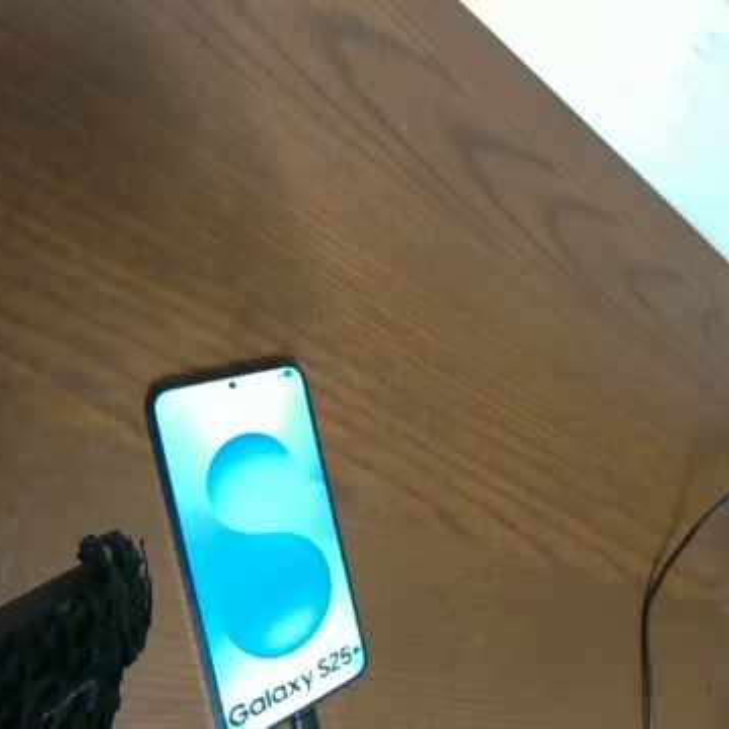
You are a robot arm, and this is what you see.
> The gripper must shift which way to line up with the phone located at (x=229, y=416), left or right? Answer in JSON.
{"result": "left"}
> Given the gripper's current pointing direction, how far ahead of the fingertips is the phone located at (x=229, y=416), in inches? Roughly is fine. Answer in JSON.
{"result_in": 7}
